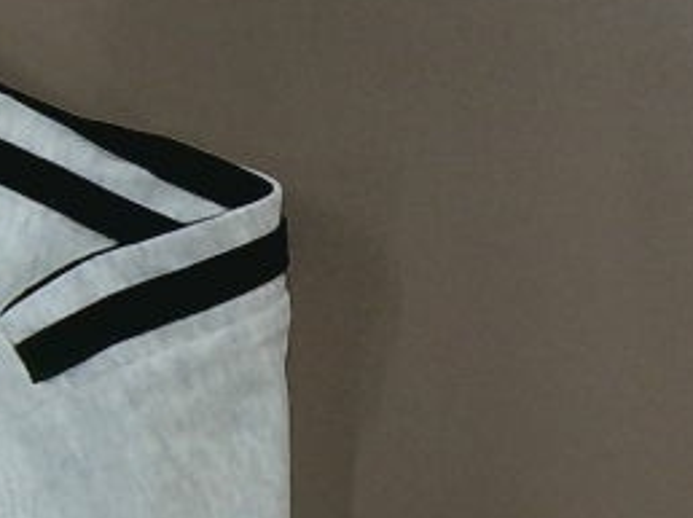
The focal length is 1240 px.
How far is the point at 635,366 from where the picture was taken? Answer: 315 millimeters.
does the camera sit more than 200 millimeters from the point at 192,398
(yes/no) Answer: Yes.
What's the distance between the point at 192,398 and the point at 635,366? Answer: 112 millimeters.
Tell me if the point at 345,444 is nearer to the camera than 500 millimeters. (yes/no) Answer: Yes.
